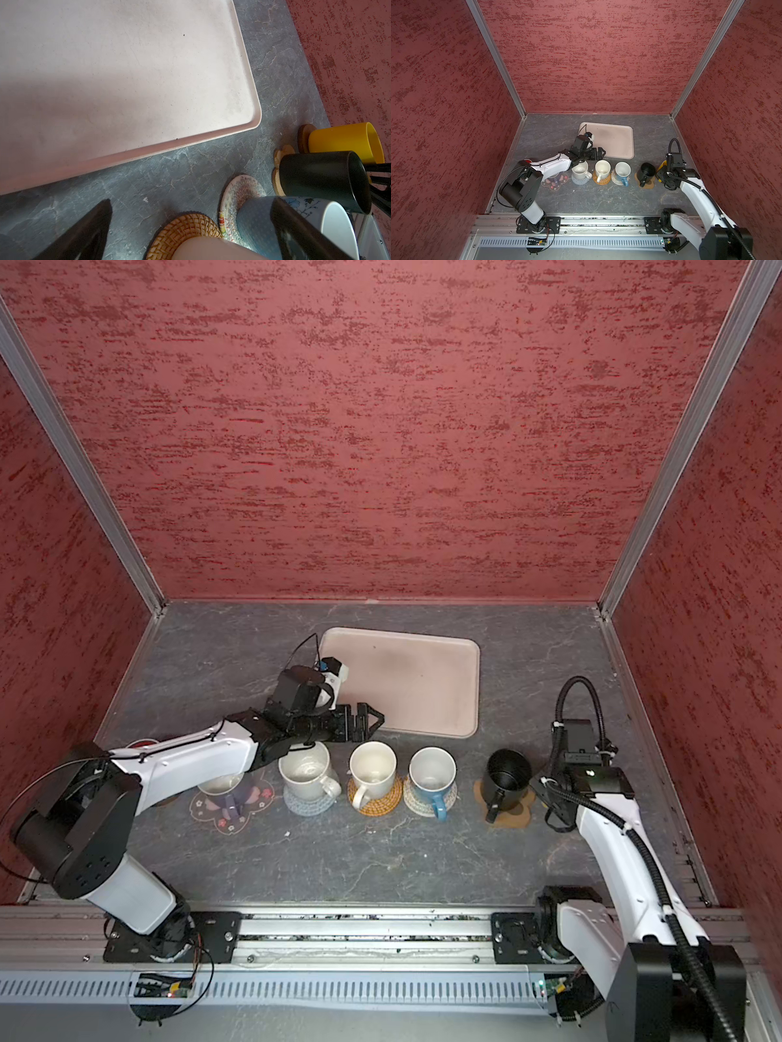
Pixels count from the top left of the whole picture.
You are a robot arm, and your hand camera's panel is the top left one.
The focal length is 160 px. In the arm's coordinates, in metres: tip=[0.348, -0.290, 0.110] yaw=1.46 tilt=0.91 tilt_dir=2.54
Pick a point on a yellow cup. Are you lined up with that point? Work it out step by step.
Yellow cup: at (343, 139)
Going straight down, the gripper lands at: (141, 191)
Error right in the picture ≈ 0.356 m
Error up in the picture ≈ 0.071 m
Picture right, in the arm's axes = (cos(yaw), sin(yaw)) = (cos(1.46), sin(1.46)) = (0.111, 0.994)
Picture up, in the arm's axes = (-sin(yaw), cos(yaw)) = (-0.994, 0.111)
Move = error right * picture right + error up * picture up = 0.356 * (0.111, 0.994) + 0.071 * (-0.994, 0.111) = (-0.031, 0.362) m
New position = tip + move = (0.348, -0.290) + (-0.031, 0.362) = (0.317, 0.072) m
Length of the move = sqrt((-0.031)^2 + 0.362^2) = 0.363 m
Lined up (within 0.02 m)? 0.363 >= 0.02, so no
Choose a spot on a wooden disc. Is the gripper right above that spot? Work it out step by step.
Wooden disc: at (303, 137)
Going straight down, the gripper lands at: (141, 191)
Error right in the picture ≈ 0.353 m
Error up in the picture ≈ 0.087 m
Picture right, in the arm's axes = (cos(yaw), sin(yaw)) = (cos(1.46), sin(1.46)) = (0.111, 0.994)
Picture up, in the arm's axes = (-sin(yaw), cos(yaw)) = (-0.994, 0.111)
Move = error right * picture right + error up * picture up = 0.353 * (0.111, 0.994) + 0.087 * (-0.994, 0.111) = (-0.047, 0.361) m
New position = tip + move = (0.348, -0.290) + (-0.047, 0.361) = (0.301, 0.071) m
Length of the move = sqrt((-0.047)^2 + 0.361^2) = 0.364 m
Lined up (within 0.02 m)? 0.364 >= 0.02, so no
